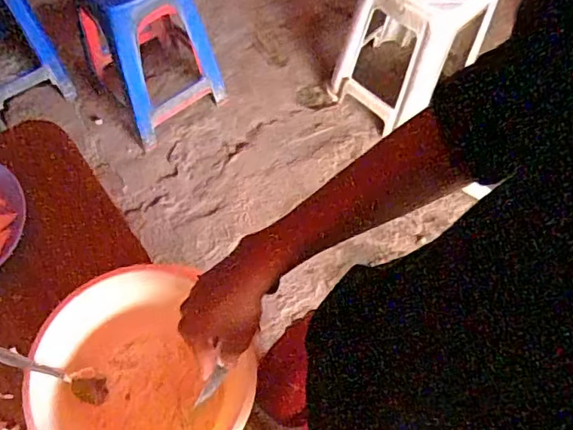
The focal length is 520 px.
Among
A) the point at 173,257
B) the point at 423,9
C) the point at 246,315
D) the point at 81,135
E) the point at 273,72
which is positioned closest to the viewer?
the point at 246,315

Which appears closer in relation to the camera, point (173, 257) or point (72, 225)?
point (72, 225)

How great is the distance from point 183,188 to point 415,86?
75.3 centimetres

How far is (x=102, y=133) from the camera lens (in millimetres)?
1740

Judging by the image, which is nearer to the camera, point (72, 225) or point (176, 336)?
point (176, 336)

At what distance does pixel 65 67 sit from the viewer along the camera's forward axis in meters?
1.74

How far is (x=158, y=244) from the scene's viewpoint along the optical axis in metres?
1.53

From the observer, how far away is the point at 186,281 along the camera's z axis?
2.026 ft

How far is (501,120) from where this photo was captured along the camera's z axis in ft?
1.31

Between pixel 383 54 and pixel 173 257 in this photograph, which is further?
pixel 383 54

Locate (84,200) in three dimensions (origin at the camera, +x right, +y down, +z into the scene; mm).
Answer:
(-315, -22, 791)

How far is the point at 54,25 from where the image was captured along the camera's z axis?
7.354ft

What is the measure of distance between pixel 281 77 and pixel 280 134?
25.7 centimetres

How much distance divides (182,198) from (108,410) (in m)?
1.05

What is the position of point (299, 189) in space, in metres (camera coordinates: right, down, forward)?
(0.036, -0.076, 1.664)

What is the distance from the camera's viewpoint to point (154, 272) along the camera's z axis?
1.990ft

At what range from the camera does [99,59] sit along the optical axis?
1.63 m

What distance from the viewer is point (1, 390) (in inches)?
24.49

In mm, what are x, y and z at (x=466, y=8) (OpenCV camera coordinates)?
(457, -528, 1436)

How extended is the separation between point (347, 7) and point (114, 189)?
45.76 inches

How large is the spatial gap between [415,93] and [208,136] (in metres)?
0.66

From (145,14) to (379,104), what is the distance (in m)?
0.74

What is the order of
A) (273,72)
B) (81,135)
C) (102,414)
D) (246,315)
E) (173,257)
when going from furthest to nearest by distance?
(273,72) > (81,135) > (173,257) > (102,414) > (246,315)
